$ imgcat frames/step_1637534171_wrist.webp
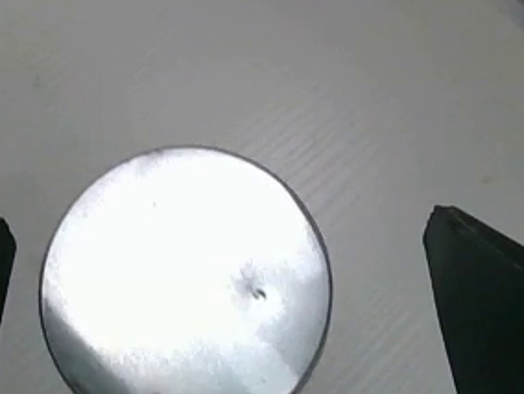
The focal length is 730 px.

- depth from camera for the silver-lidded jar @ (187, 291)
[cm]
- 13.9cm.
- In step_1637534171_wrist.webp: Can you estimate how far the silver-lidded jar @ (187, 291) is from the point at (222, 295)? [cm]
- 0.7cm.
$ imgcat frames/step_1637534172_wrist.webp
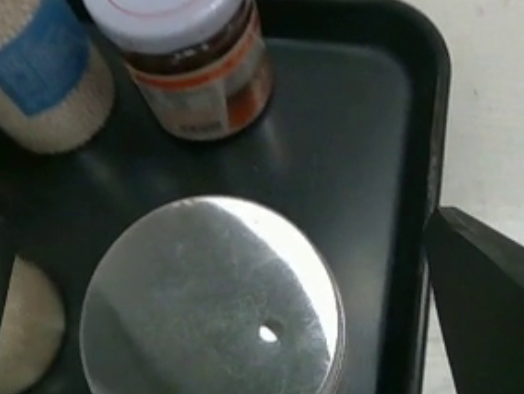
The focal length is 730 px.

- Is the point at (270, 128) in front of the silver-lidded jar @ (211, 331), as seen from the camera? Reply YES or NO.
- NO.
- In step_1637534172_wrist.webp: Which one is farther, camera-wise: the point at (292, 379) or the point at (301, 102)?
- The point at (301, 102).
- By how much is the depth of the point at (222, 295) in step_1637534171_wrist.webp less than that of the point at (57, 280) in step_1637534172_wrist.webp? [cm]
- 18.4cm.
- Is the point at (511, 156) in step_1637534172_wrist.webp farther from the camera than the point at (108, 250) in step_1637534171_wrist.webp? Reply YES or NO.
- YES.
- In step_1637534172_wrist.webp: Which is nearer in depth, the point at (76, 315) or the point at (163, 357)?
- The point at (163, 357).
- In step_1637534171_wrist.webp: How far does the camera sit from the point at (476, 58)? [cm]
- 32.6cm.
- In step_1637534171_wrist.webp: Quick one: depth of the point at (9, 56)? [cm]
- 31.5cm.
